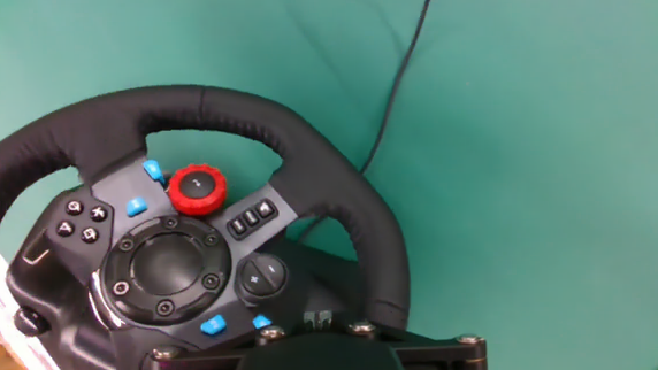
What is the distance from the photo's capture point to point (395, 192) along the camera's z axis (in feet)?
1.461

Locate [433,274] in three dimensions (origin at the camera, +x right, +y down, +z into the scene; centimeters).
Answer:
(8.9, 7.6, 44.6)

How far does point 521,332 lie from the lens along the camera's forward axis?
0.439 meters

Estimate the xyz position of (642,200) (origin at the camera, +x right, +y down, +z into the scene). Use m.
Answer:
(0.249, 0.012, 0.417)

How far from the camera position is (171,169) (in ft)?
1.555

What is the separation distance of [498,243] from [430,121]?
4.59 inches

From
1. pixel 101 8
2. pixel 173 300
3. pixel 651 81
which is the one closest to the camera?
pixel 173 300

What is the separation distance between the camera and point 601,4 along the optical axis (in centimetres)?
40.8

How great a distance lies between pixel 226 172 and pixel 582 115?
302mm

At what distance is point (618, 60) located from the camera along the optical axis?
411mm

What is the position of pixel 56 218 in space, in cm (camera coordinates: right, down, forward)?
(-15.2, 1.9, 28.9)

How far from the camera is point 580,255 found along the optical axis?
0.428 metres

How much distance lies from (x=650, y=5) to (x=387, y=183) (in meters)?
0.245

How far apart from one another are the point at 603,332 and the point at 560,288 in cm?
4.9

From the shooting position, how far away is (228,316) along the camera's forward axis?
0.865 ft

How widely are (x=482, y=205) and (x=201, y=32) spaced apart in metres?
0.284

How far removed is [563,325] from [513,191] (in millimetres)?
119

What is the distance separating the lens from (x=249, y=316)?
0.873ft

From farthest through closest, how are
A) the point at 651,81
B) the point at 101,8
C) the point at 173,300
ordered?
the point at 101,8, the point at 651,81, the point at 173,300

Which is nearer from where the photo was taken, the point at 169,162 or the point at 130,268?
the point at 130,268

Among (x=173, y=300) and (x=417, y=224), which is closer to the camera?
(x=173, y=300)

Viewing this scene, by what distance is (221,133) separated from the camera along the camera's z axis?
18.29 inches

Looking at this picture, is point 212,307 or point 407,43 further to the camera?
point 407,43
